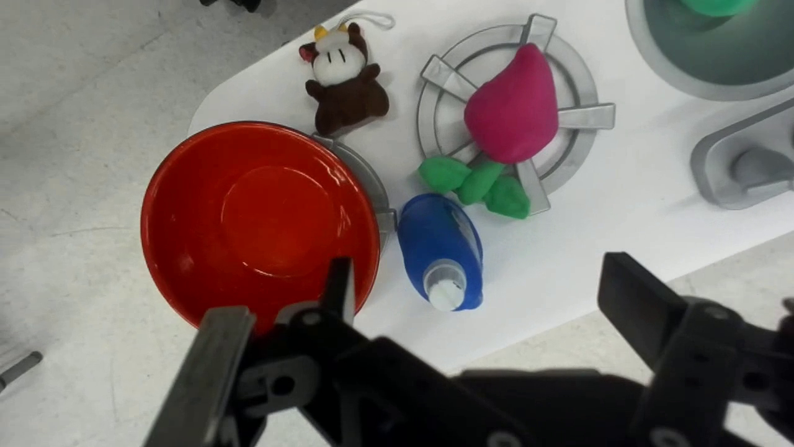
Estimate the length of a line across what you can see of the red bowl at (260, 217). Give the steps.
Real size: about 15.7 cm
Edges: (143, 252), (368, 198)
Size in the image = sqrt((368 - 143)^2 + (252 - 198)^2) = 231 px
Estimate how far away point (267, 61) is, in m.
0.348
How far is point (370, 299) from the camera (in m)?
0.394
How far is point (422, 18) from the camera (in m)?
0.333
